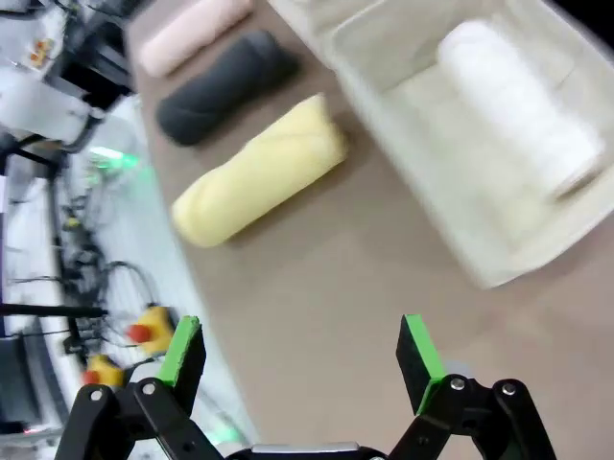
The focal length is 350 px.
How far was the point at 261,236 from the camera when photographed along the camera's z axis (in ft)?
1.410

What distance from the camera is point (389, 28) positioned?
0.311 metres

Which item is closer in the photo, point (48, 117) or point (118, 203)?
point (48, 117)

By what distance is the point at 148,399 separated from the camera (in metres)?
0.084

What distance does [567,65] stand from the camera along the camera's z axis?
254mm

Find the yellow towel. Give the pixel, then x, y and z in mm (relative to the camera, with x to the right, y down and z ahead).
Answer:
(260, 172), at (-51, -69, 369)

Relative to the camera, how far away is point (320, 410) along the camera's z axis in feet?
1.195

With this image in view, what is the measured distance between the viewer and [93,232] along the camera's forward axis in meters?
0.797

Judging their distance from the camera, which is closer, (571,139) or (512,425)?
(512,425)

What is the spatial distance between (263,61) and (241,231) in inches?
8.73

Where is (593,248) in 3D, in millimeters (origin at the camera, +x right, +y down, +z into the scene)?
(297, 12, 275)

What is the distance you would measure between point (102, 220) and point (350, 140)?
70.6 centimetres

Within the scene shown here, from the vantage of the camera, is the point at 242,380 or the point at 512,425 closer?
the point at 512,425

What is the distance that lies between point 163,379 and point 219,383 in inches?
21.88

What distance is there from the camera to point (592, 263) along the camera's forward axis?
273 mm

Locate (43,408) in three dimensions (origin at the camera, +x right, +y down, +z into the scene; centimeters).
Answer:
(-85.3, 55.6, 78.3)

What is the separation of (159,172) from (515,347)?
548 mm

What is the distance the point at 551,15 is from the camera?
226 millimetres
